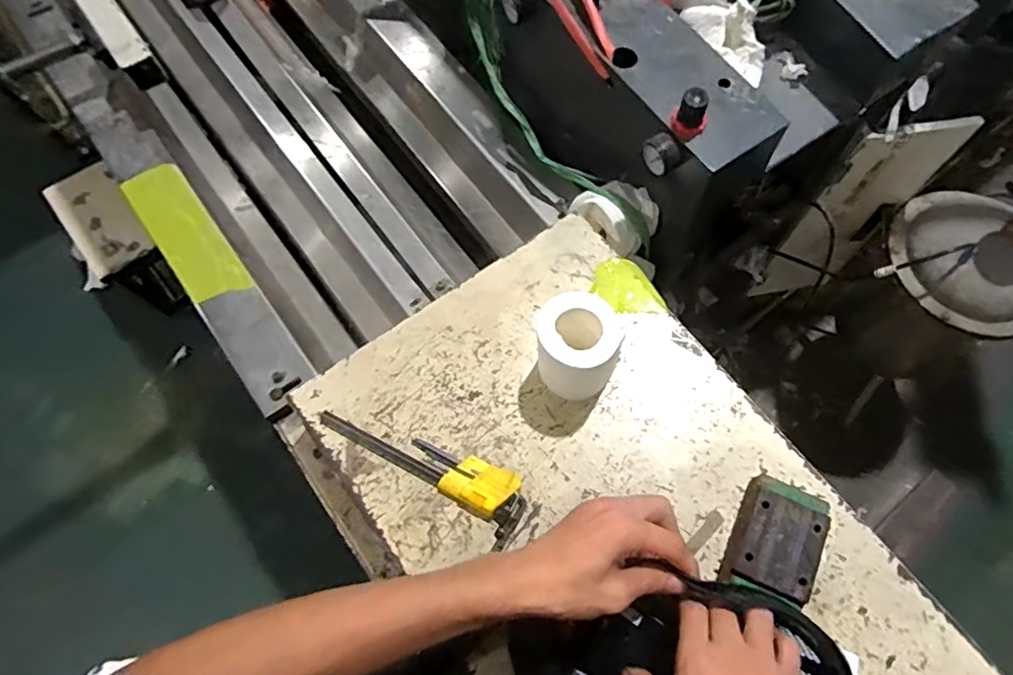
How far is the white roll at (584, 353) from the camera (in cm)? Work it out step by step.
Edge pixels: (578, 291), (578, 401)
Real size: about 11.1 cm
Size in pixels = 401 - 291 = 110 px
Focal length: about 580 px
Distance from the camera = focal length * real size / size in pixels = 580 * 11.1 / 110 = 58.5 cm
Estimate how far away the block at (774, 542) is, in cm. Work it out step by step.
Edge pixels: (797, 488), (761, 589)
Real size: about 10.2 cm
Size in pixels = sqrt((797 - 761)^2 + (589 - 488)^2) = 107 px
Distance from the camera = focal length * real size / size in pixels = 580 * 10.2 / 107 = 55.3 cm
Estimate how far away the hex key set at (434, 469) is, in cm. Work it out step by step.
Edge pixels: (324, 411), (508, 544)
Real size: about 22.3 cm
Size in pixels = sqrt((508 - 324)^2 + (544 - 411)^2) = 227 px
Distance from the camera = focal length * real size / size in pixels = 580 * 22.3 / 227 = 57.0 cm
